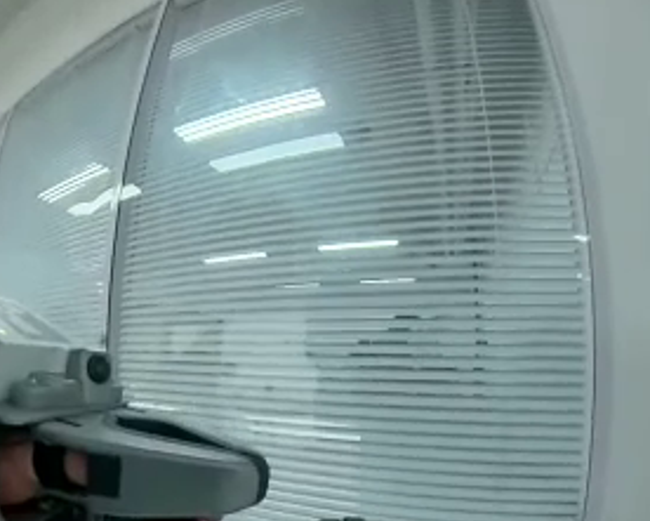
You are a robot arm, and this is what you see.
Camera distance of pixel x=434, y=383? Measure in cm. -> 58.3 centimeters
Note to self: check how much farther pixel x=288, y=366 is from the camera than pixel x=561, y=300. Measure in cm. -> 12.8 centimeters
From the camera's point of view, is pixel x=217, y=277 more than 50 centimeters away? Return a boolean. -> true
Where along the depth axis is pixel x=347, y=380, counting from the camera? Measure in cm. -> 63.5 centimeters
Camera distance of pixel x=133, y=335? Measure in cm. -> 84.0 centimeters
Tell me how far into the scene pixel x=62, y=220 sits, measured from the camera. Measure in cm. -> 105.8 centimeters
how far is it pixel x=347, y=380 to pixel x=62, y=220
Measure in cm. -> 106.8 centimeters
